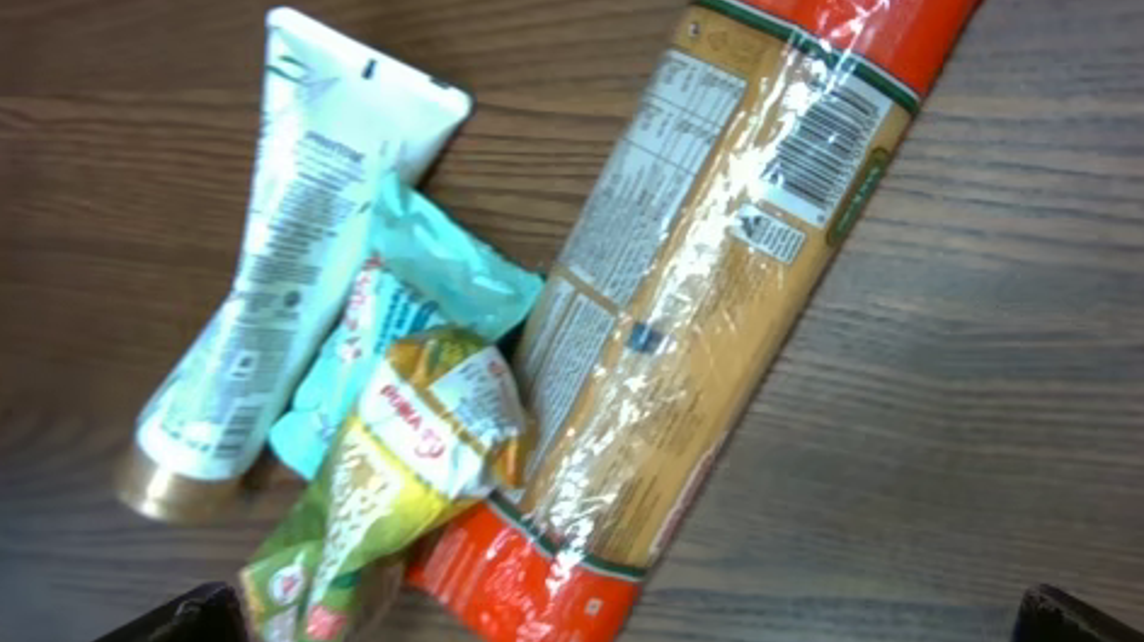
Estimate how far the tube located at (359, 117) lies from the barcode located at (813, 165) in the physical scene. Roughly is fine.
About 7 inches, straight-line.
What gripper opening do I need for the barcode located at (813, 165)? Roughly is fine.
About 1 inch across.
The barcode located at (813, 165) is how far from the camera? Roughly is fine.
Looks like 9 inches.
